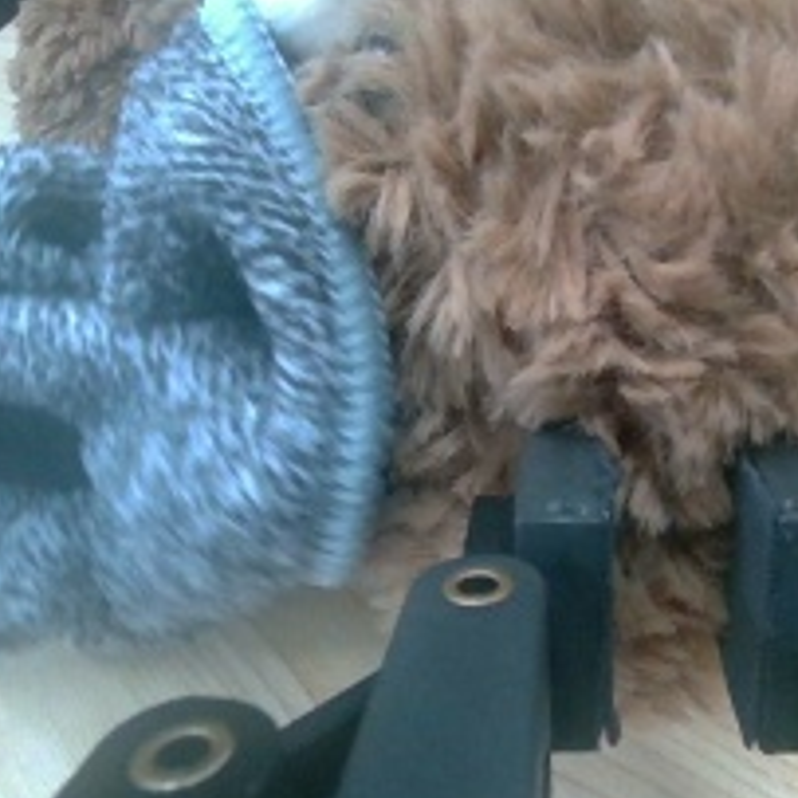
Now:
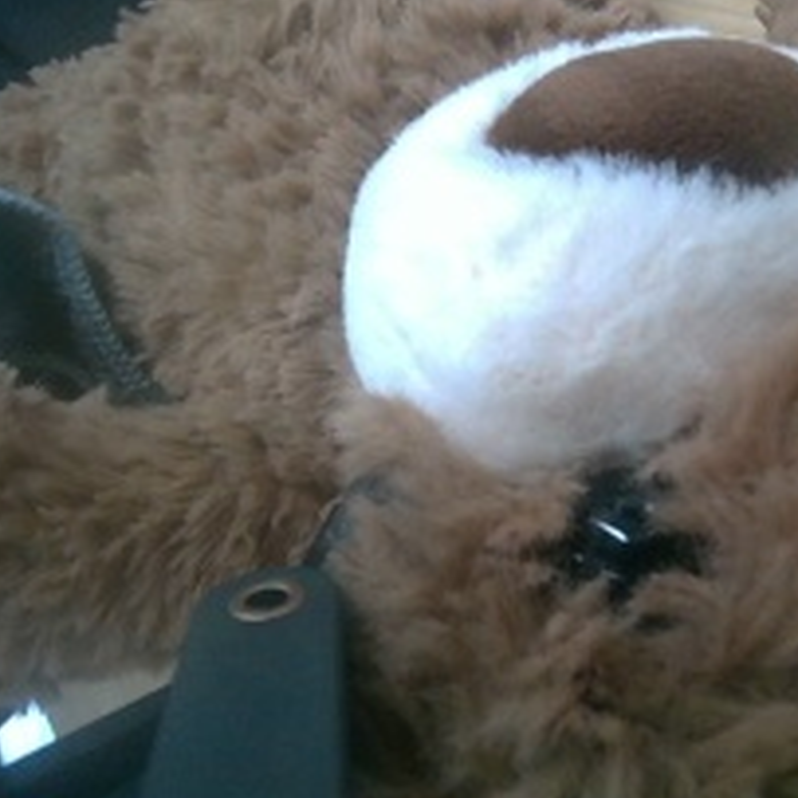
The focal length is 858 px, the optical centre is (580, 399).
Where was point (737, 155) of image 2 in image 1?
out of view
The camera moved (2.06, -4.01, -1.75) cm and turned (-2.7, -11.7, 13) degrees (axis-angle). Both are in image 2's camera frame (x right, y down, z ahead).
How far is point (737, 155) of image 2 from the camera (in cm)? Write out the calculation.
In image 1: out of view, so can't triangulate
Depth by eye ≈ 8.5 cm
